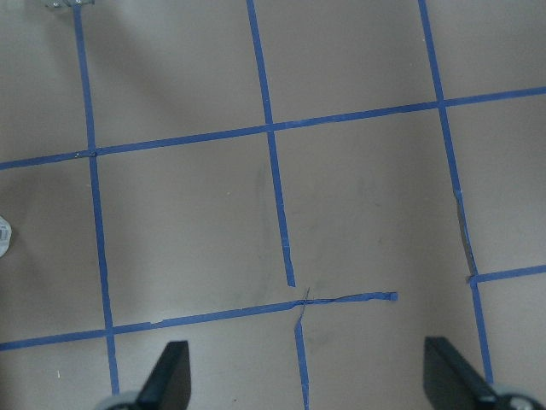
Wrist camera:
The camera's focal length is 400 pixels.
- depth at point x=84, y=244 (cm): 53
- depth at point x=94, y=349 (cm): 52
- depth at point x=359, y=191 (cm): 53
